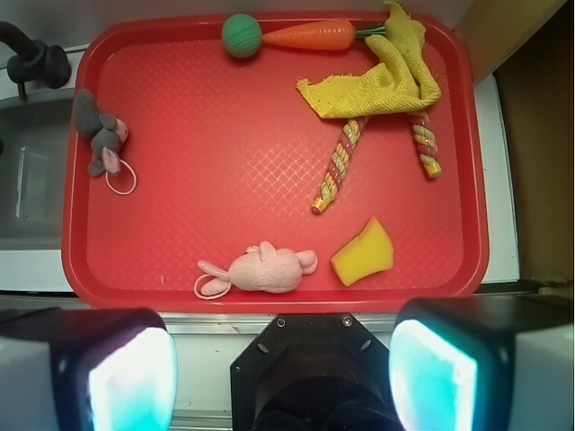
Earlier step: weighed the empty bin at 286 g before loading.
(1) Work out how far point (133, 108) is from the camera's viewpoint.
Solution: ~31.7 centimeters
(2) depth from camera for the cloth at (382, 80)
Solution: ~28.3 centimeters
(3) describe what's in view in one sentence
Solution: A red tray seen from above holds two toy mice, a toy carrot, a small green ball, a yellow cloth, a yellow sponge-like piece and twisted rope-like sticks, with gripper parts at the bottom edge.
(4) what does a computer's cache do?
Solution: It keeps frequently used data close at hand so it can be accessed faster.
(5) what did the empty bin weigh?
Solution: 286 g
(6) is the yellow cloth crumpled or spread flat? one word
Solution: Crumpled
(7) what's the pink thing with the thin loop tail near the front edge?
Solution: It's a pink plush toy mouse.
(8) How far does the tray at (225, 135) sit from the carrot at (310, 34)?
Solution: ~13.6 centimeters
